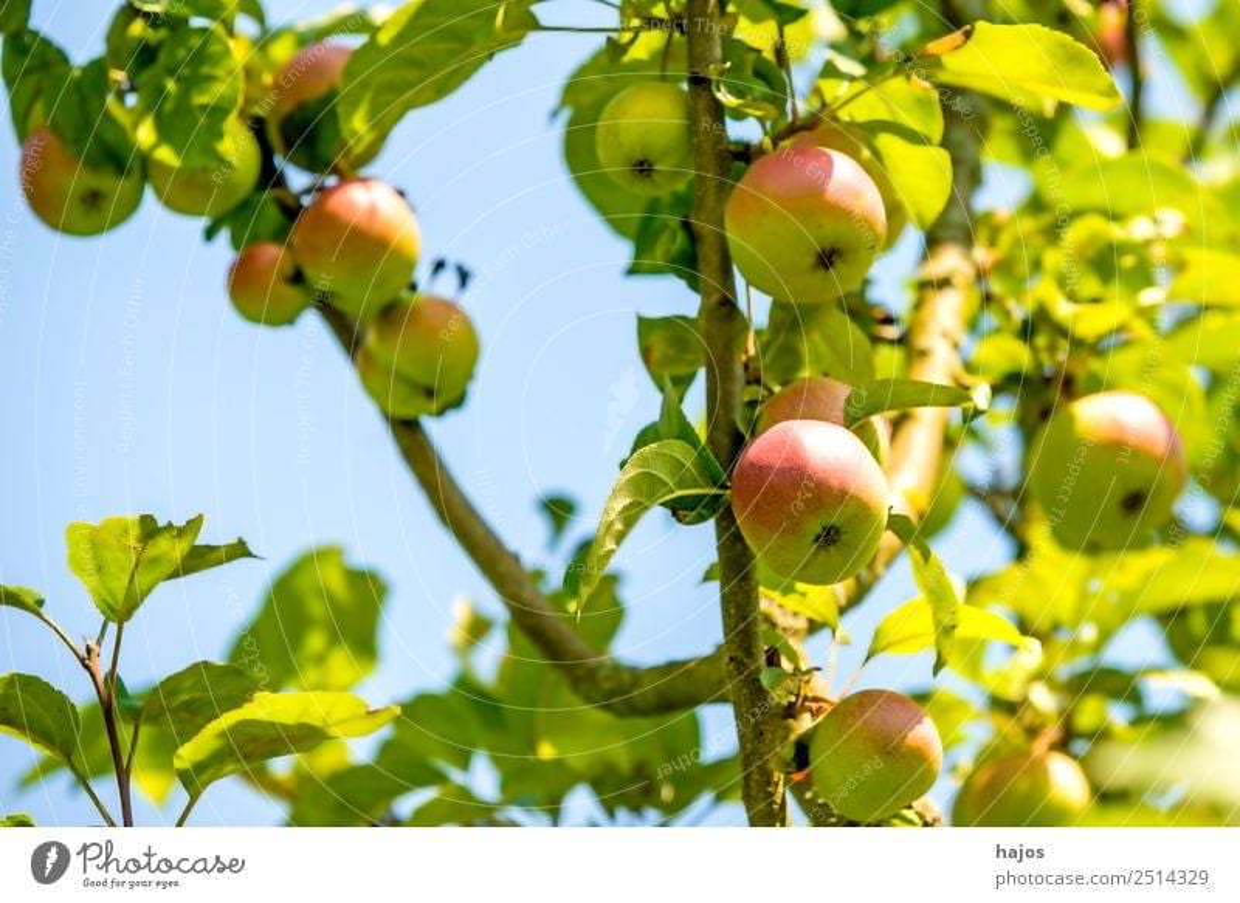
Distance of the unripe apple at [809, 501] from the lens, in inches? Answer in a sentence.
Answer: From the viewpoint of this photo, the unripe apple at [809, 501] is 33 inches away.
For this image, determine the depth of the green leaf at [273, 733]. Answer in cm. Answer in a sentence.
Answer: The estimated depth of the green leaf at [273, 733] from the camera is 90 centimeters.
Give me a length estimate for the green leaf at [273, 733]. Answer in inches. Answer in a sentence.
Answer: The maximum extent of the green leaf at [273, 733] is roughly 3 inches.
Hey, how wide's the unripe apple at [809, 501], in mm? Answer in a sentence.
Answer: In reality, the unripe apple at [809, 501] is 60 millimeters wide.
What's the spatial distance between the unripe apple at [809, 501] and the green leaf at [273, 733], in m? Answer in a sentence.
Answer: The estimated distance from the green leaf at [273, 733] to the unripe apple at [809, 501] is 0.22 meters.
